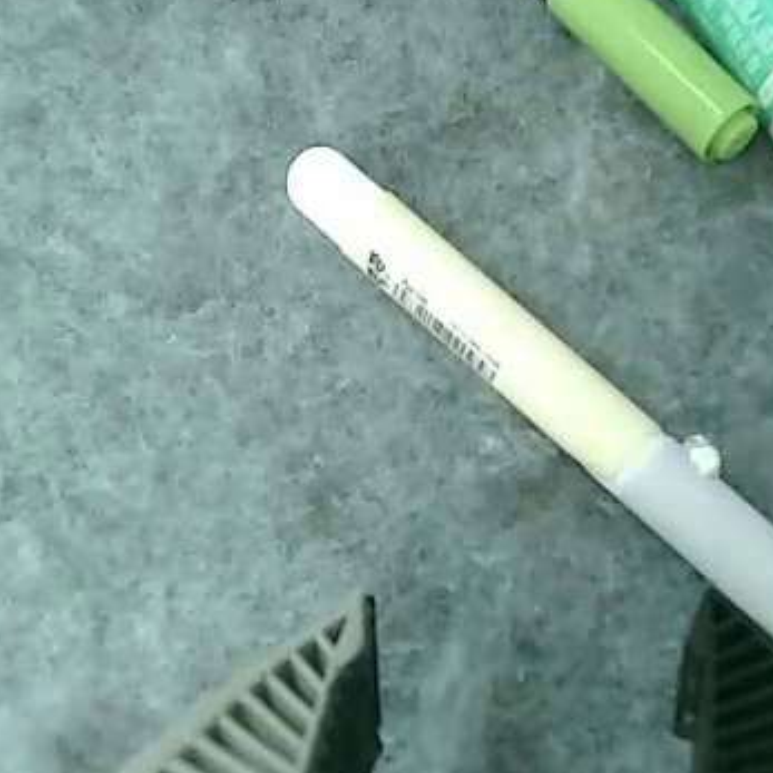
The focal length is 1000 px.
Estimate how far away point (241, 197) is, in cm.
17.0
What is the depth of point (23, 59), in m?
0.18
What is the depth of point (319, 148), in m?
0.17
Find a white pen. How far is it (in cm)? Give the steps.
Pixel: (660, 482)
Endpoints: (637, 516), (705, 439)
Apparent size = √((705 − 637)² + (516 − 439)²) = 103 px
True size ≈ 1.5 cm
Distance = focal length × true size ÷ apparent size = 1000 × 1.5 ÷ 103 = 14.6 cm
